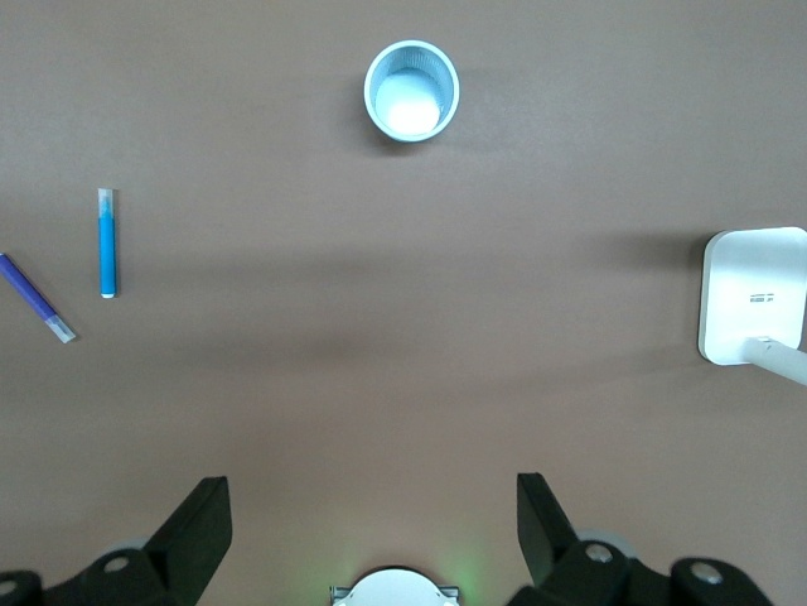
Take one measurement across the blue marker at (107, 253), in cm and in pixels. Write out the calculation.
Actual size ~ 12.8 cm
Endpoints: (107, 190), (107, 297)
Apparent size = 297 - 190 = 107 px
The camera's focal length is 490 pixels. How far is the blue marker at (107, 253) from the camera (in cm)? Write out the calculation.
Distance = focal length * actual size / apparent size = 490 * 12.8 / 107 = 58.6 cm
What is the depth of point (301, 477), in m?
0.664
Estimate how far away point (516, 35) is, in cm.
53.2
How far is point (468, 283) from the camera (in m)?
0.599
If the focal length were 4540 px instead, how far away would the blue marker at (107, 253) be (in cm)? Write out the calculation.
Distance = focal length * actual size / apparent size = 4540 * 12.8 / 107 = 543.1 cm
